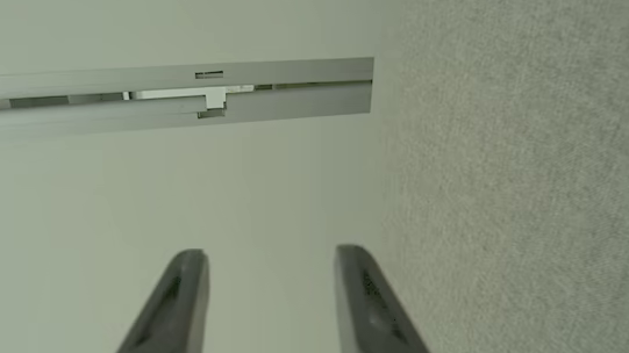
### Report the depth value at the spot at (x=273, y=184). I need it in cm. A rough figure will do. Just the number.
81

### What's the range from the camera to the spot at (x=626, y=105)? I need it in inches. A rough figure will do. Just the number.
7

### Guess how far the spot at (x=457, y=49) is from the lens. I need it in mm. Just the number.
285

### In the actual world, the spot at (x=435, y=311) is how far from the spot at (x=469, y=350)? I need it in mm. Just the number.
39

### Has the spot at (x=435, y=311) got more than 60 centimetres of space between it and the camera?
No.

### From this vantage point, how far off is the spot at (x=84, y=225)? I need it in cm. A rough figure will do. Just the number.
78

